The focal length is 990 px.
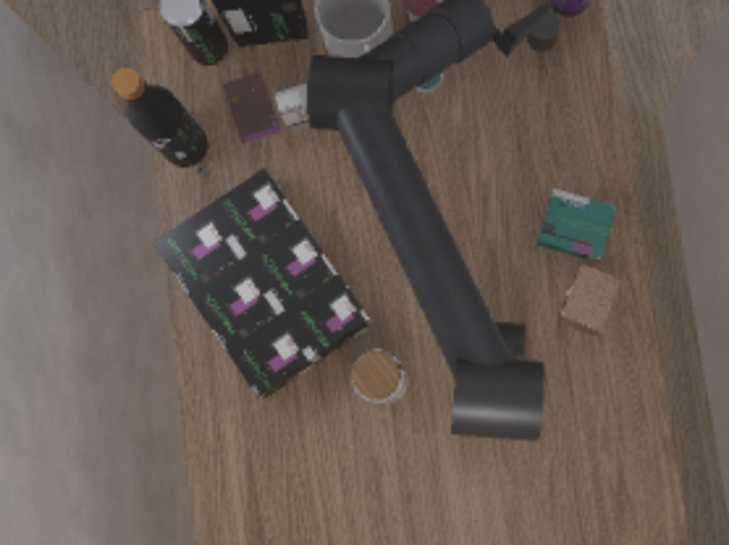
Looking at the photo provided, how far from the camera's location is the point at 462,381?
2.603 ft

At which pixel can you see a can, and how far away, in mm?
(195, 24), 1219 mm

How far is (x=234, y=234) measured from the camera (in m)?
1.239

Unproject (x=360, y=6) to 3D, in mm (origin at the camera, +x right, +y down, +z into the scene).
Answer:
(-3, -350, 1330)

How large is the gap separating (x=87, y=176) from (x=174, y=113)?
0.409m

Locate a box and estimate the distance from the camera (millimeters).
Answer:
(575, 226), 1231 millimeters

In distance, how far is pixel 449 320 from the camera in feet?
2.703

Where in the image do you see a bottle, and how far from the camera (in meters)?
(161, 119), 1.168 meters

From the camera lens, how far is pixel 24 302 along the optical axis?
1241mm

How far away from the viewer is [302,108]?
48.90 inches

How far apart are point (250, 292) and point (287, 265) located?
0.180 feet

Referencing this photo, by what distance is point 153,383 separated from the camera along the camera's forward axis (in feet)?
5.574

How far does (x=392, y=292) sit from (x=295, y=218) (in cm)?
15.4

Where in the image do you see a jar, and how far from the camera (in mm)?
[378,378], 1124 mm

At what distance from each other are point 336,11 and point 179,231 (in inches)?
14.09

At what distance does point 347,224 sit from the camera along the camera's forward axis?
4.221 feet

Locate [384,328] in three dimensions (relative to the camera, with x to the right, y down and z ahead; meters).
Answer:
(0.026, 0.072, 1.259)

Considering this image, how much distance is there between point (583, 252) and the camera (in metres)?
1.224
